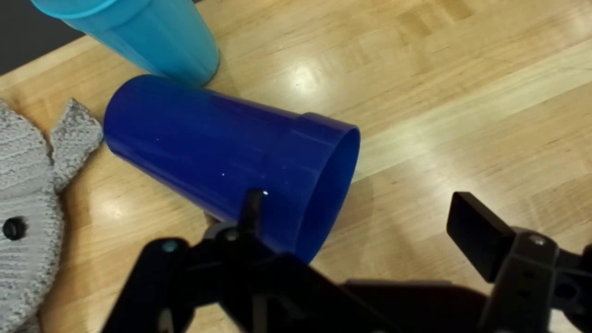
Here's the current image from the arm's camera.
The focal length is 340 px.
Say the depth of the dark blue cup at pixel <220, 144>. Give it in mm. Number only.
177
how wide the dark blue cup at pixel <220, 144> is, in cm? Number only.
6.6
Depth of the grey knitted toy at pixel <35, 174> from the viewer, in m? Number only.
0.281
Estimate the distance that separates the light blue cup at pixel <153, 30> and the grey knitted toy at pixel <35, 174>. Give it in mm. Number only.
177
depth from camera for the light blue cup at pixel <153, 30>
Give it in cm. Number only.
20.0
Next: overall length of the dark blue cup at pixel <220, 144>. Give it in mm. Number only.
163
